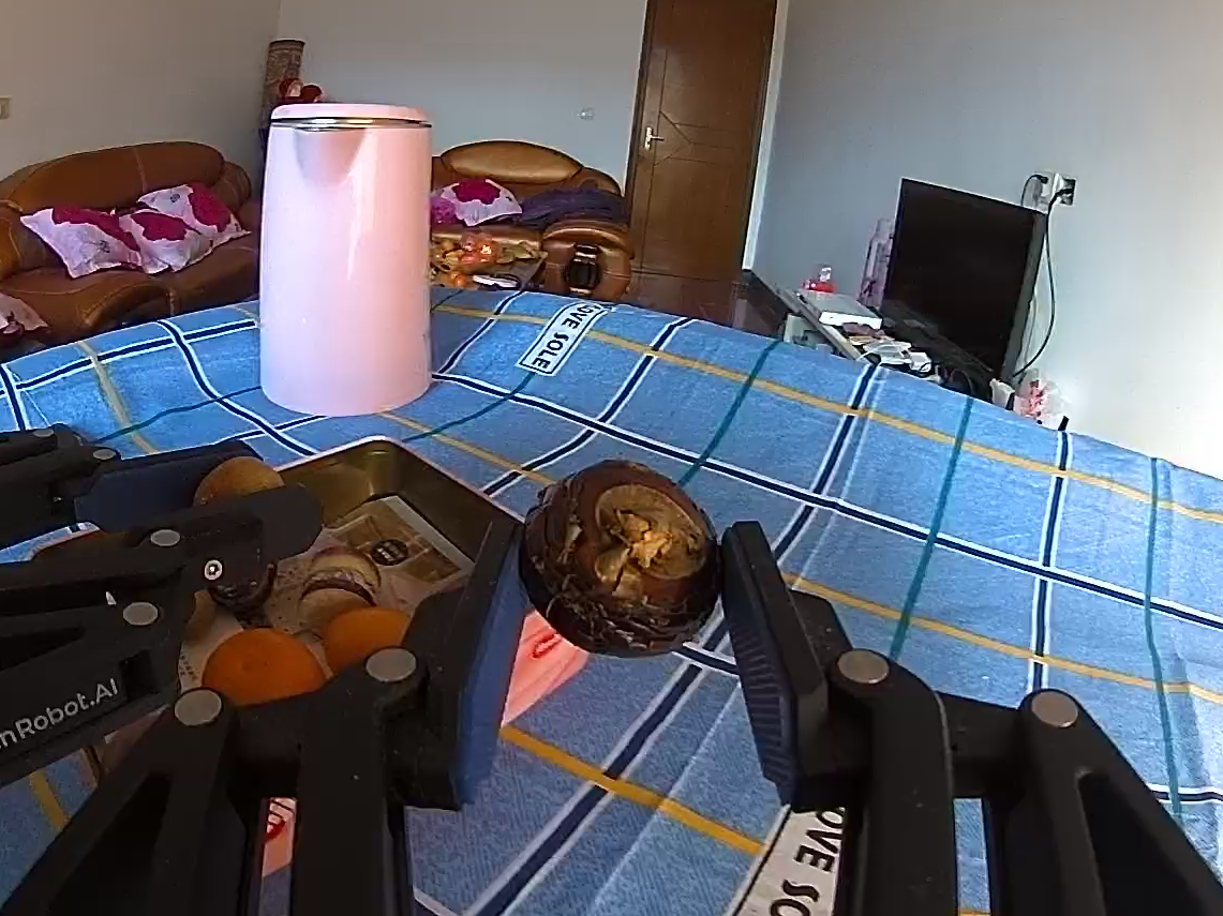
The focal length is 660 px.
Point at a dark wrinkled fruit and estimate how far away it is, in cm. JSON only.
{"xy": [621, 559], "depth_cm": 10.3}
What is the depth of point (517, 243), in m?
3.14
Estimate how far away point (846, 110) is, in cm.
296.0
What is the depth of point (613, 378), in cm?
48.6
